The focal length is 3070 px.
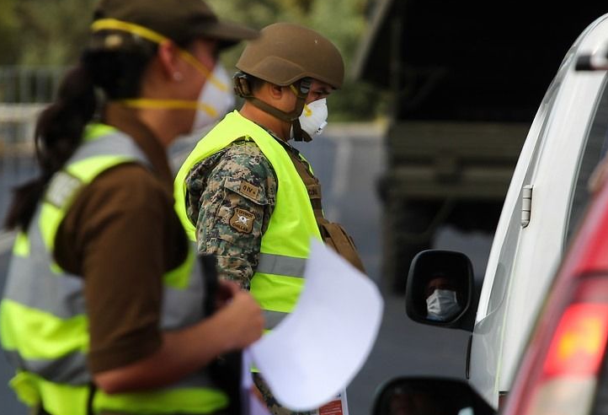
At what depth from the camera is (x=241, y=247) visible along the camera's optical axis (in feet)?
27.2

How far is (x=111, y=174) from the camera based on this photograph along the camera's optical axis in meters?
5.21

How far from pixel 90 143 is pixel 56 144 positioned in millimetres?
104

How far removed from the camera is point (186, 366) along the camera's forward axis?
531 cm

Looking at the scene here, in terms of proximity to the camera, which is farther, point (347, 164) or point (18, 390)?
point (347, 164)

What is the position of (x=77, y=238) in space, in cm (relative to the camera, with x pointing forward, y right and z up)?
(520, -38, -5)

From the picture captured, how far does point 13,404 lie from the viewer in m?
17.5

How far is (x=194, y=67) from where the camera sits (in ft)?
18.5

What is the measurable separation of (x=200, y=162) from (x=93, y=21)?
308 cm

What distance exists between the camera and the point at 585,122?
638 centimetres

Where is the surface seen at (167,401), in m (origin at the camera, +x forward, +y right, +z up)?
(5.43, -0.24, -0.34)

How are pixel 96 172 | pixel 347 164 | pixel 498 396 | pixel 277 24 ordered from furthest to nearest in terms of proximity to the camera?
pixel 347 164, pixel 277 24, pixel 498 396, pixel 96 172

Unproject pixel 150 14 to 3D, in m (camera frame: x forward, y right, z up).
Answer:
(5.52, -0.28, 0.35)

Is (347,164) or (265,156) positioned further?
(347,164)

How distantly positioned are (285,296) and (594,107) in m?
2.26

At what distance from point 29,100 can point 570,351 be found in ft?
214

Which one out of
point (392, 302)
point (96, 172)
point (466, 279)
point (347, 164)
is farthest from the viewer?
point (347, 164)

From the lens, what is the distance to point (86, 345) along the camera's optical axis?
209 inches

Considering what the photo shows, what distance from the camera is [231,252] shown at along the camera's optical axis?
8.27m

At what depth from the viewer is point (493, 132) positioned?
25.1 meters

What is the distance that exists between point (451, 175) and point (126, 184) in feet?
64.7

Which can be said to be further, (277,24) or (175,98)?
(277,24)

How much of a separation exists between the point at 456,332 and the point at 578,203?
55.0 ft
